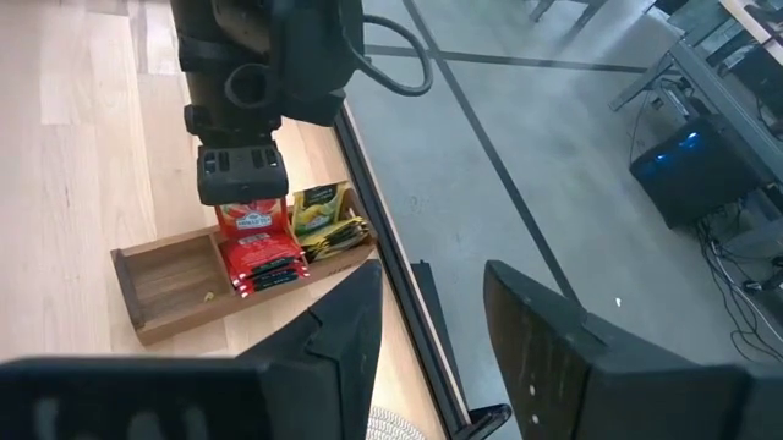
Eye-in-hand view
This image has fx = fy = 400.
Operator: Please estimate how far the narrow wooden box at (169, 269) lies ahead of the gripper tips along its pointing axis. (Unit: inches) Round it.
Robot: 10
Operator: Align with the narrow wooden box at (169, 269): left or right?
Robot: left
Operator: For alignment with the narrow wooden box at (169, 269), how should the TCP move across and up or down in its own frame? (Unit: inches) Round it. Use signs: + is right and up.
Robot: (-9, -5)
